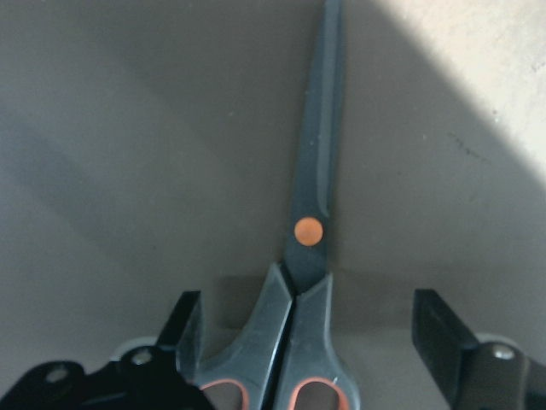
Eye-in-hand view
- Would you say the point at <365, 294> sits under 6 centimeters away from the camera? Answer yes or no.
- No
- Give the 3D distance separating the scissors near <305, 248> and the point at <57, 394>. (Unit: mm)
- Roughly 87 millimeters
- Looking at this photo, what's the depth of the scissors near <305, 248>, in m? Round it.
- Roughly 0.15 meters
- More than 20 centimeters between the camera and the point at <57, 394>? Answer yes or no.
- No
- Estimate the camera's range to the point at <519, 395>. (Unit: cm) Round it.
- Roughly 8 centimeters
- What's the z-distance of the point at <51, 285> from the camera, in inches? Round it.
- Roughly 6 inches
